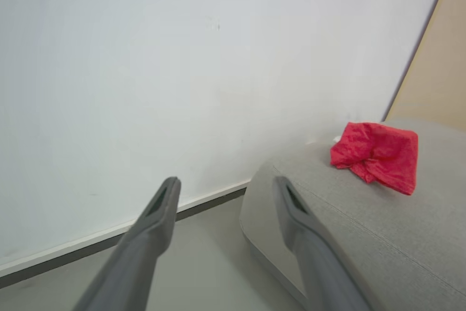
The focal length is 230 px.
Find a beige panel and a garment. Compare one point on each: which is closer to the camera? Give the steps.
Beige panel: pixel (460, 89), depth: about 97.3 cm
Garment: pixel (378, 155), depth: about 47.3 cm
Compare the depths: 47.3 < 97.3
Closer to the camera: garment
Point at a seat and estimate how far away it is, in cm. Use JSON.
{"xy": [389, 249], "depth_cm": 37.9}
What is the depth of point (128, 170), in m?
0.60
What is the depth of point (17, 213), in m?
0.49
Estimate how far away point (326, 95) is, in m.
0.99
